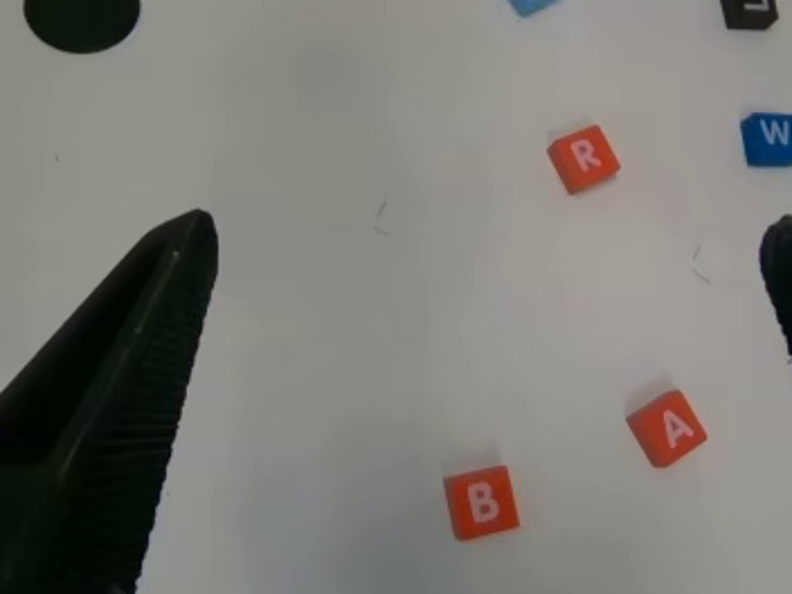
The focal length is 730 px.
What's the actual width across the block at pixel <478, 491>?
Options: 116 mm | 16 mm | 59 mm | 30 mm
30 mm
Need depth of the block at pixel <478, 491> from the camera.
Options: 174 mm | 1393 mm | 349 mm | 697 mm
349 mm
